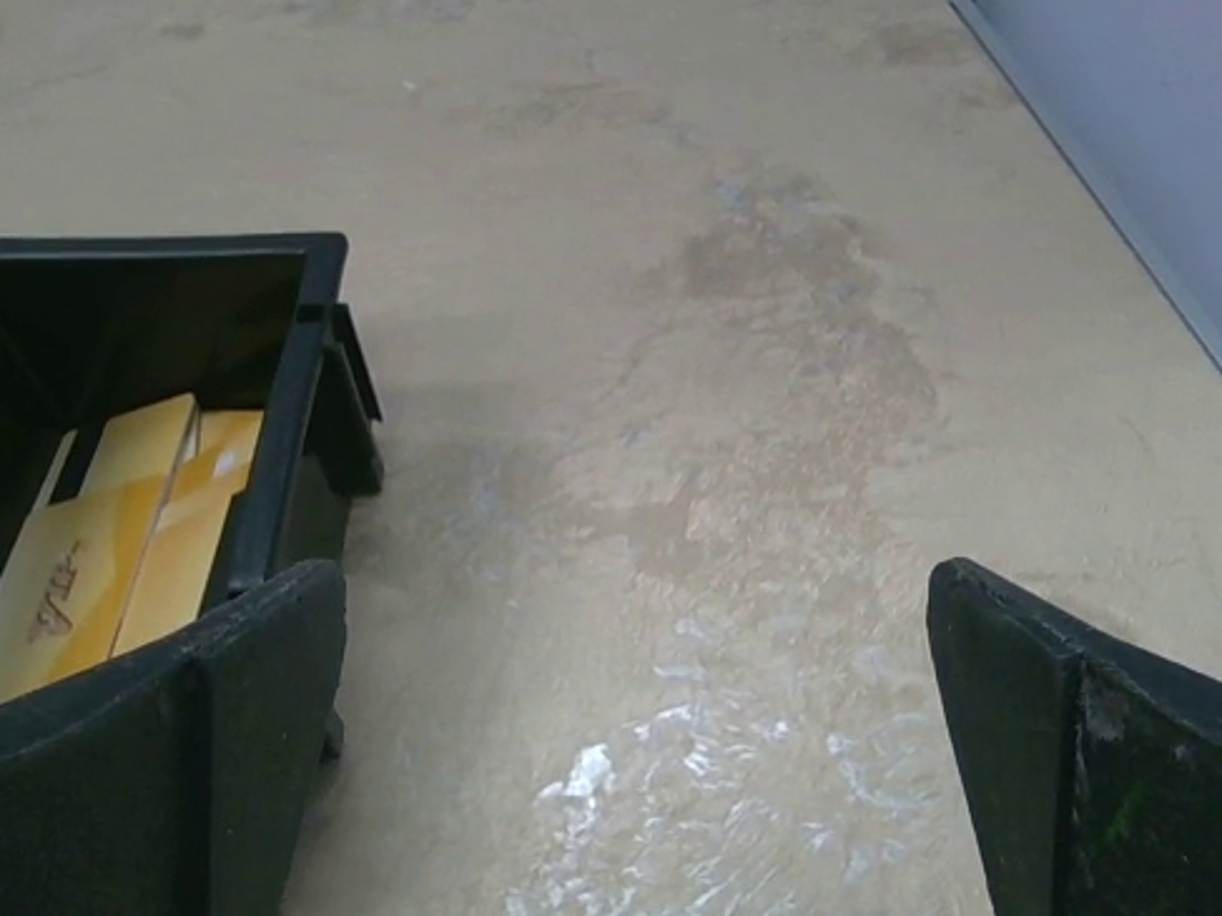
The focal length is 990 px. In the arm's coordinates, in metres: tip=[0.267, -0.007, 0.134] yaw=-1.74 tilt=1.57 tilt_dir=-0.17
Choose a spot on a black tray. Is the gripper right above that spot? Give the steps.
Black tray: at (99, 254)
Spot straight below the gripper: (645, 855)
Error right in the image ≈ -0.155 m
Error up in the image ≈ 0.141 m
Image right, in the arm's axes = (cos(yaw), sin(yaw)) = (cos(-1.74), sin(-1.74)) = (-0.168, -0.986)
Image up, in the arm's axes = (-sin(yaw), cos(yaw)) = (0.986, -0.168)
Move = error right × image right + error up × image up = -0.155 × (-0.168, -0.986) + 0.141 × (0.986, -0.168) = (0.165, 0.129) m
New position = tip + move = (0.267, -0.007) + (0.165, 0.129) = (0.432, 0.122) m
Length of the move = √(0.165² + 0.129²) = 0.209 m
Lined up (within 0.02 m)? 0.209 ≥ 0.02, so no
